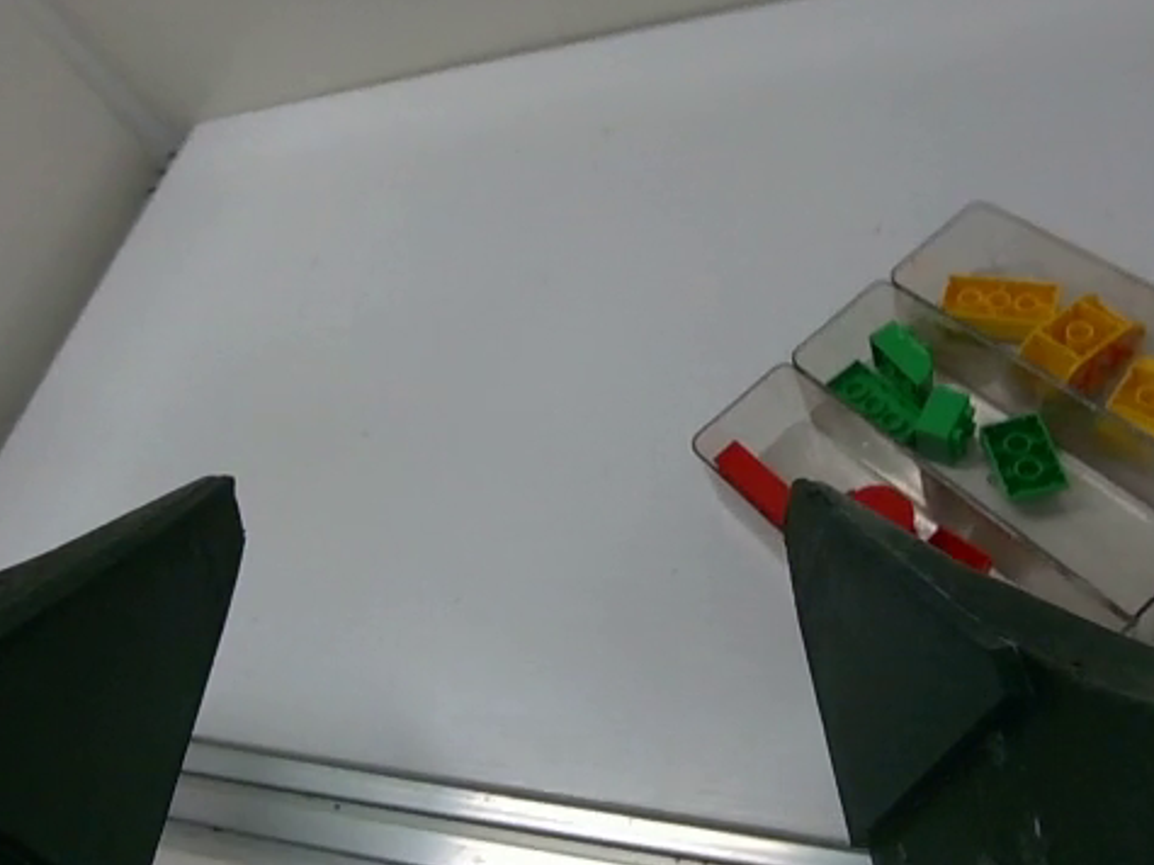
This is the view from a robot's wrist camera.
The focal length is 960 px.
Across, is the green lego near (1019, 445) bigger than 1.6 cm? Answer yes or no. yes
